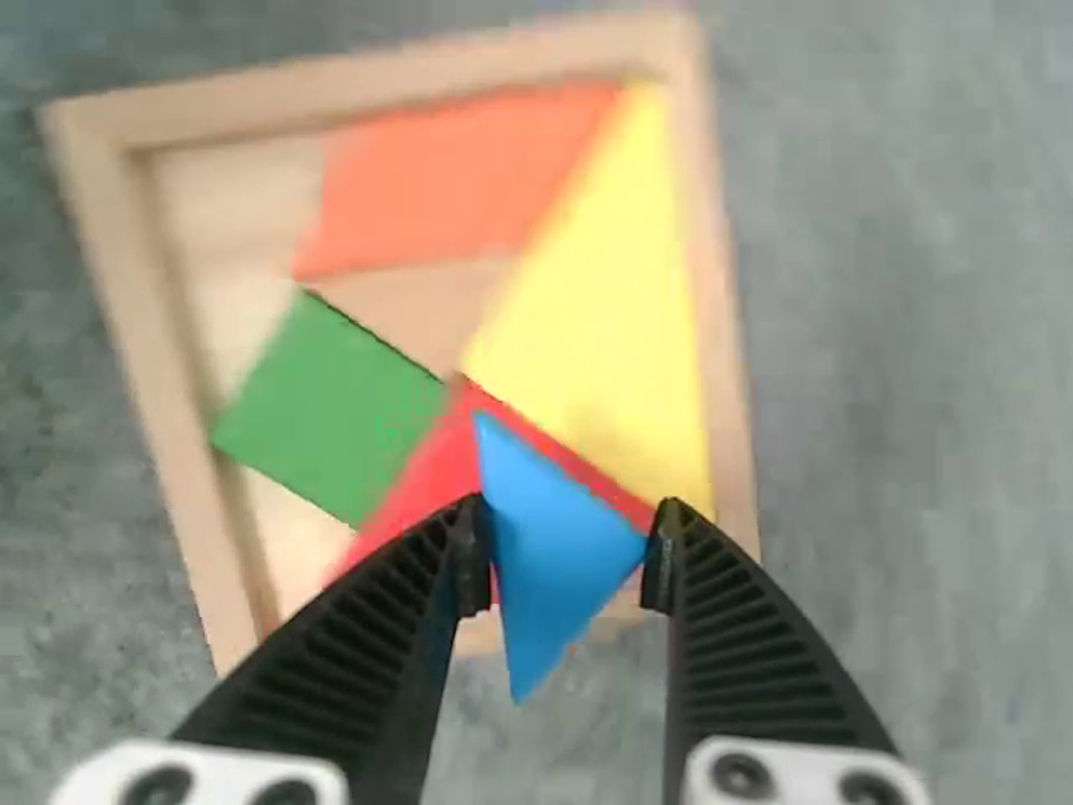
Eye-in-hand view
Looking at the image, the blue triangle at (545, 562) is positioned relative to the yellow triangle at (612, 336) in this vertical direction: down.
Since the wooden tray at (101, 252) won't move, the green square at (327, 411) must go to the left in the image to meet it.
The vertical direction in the picture that takes the wooden tray at (101, 252) to the blue triangle at (545, 562) is down.
Measured against the blue triangle at (545, 562), the green square at (327, 411) falls to the left in the image.
The yellow triangle at (612, 336) sits, compared with the wooden tray at (101, 252), to the right in the photo.
The way the green square at (327, 411) must go, vertically in the frame, to land at the wooden tray at (101, 252) is up.
